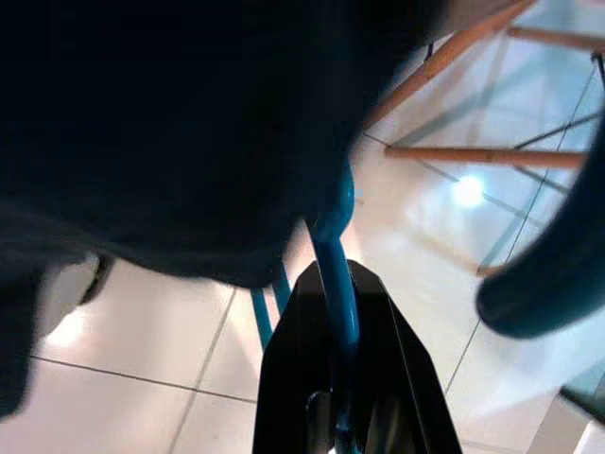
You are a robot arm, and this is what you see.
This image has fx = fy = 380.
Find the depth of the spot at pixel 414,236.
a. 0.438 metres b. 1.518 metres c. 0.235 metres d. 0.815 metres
d. 0.815 metres
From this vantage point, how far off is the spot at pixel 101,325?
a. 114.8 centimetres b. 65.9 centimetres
b. 65.9 centimetres
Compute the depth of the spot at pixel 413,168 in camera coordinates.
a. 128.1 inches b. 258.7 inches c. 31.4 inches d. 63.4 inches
c. 31.4 inches
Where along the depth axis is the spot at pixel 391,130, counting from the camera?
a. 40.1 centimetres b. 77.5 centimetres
b. 77.5 centimetres
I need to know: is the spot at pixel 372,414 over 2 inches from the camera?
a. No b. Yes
b. Yes
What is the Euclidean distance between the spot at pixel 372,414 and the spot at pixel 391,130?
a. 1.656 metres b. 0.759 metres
b. 0.759 metres
